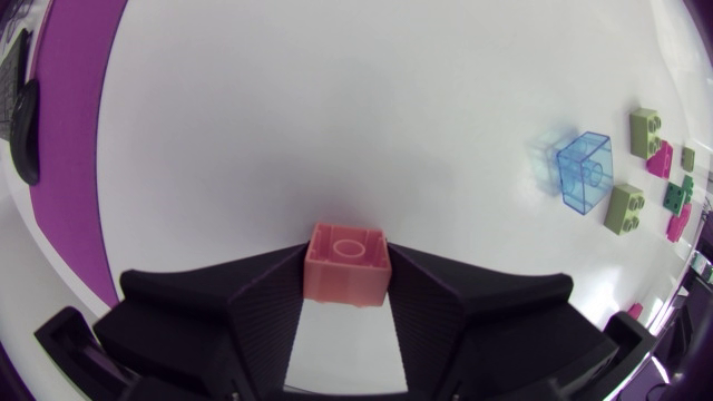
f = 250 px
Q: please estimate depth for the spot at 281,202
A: 11.4 centimetres from the camera.
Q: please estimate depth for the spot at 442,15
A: 8.6 centimetres from the camera.
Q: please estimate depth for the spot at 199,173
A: 11.2 centimetres from the camera.
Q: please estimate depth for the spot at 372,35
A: 9.1 centimetres from the camera.
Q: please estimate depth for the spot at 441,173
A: 10.7 centimetres from the camera.
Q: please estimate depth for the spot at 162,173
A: 11.3 centimetres from the camera.
